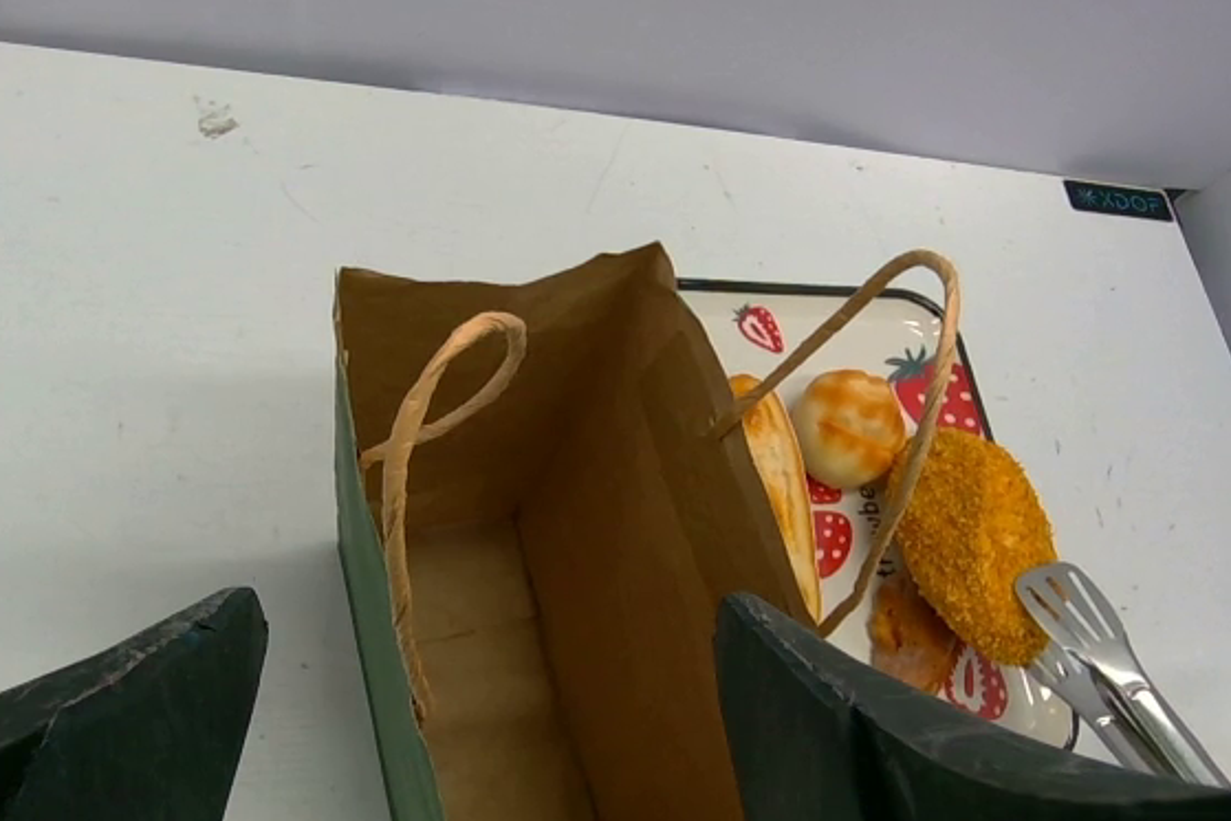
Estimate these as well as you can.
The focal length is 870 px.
The bun located at x=848, y=419 is how far from the camera? (in cm)
=> 55.6 centimeters
What width must the gripper clear to close on the bun located at x=848, y=419? (in cm)
=> 6.7 centimeters
Between the handle located at x=408, y=430 and the strawberry-printed tray, which is at greater depth?
=> the strawberry-printed tray
